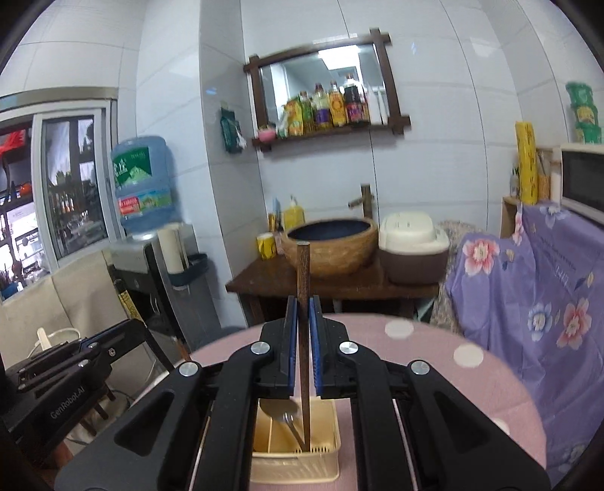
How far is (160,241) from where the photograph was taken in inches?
28.56

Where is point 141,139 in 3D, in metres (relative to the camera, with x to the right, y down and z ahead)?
(-0.619, -0.402, 0.667)

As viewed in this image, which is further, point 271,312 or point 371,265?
point 271,312

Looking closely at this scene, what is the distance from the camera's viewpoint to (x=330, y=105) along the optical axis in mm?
901

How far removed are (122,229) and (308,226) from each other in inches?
36.48

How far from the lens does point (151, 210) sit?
75.4 centimetres

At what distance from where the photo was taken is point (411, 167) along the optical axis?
958mm

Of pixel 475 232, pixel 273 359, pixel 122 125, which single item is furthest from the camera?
pixel 122 125

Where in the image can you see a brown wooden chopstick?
(303, 272)

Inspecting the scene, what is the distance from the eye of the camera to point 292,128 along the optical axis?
98.0 centimetres

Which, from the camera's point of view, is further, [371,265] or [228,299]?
[228,299]

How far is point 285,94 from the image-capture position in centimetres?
102.3

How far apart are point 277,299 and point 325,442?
2.569 feet

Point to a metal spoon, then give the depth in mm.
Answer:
(281, 409), 198 mm

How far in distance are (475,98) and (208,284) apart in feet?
5.225

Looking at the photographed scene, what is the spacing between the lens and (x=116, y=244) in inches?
30.92

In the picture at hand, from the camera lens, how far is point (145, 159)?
0.696 m

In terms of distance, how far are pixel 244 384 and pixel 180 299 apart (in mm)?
941

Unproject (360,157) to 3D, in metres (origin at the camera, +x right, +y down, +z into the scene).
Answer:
(0.273, -0.405, 1.017)
